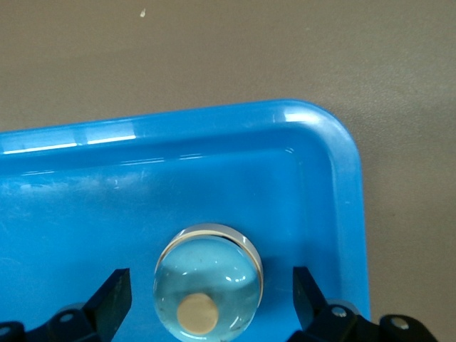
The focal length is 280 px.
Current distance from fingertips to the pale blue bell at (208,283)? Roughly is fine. Distance is 3 cm.
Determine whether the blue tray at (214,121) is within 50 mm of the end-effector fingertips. no
